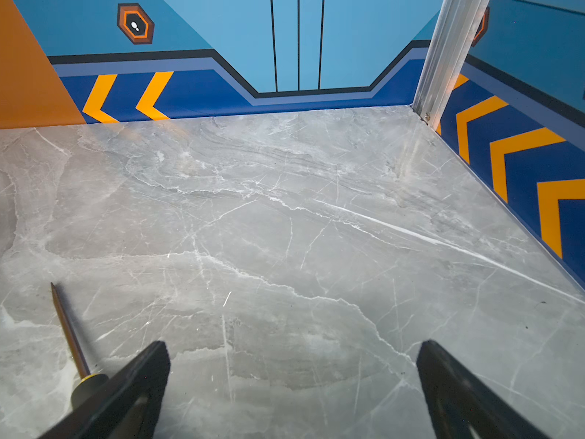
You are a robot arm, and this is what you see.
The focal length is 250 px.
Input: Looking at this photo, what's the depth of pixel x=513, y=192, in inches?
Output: Roughly 12.6 in
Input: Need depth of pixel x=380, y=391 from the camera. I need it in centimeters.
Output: Roughly 15.4 cm
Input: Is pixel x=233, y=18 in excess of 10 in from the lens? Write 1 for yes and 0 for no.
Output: 1
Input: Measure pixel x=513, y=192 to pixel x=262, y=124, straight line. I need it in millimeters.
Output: Roughly 362 mm
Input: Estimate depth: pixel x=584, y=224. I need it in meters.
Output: Roughly 0.248 m
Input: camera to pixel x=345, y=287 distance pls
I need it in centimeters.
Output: Roughly 20.0 cm
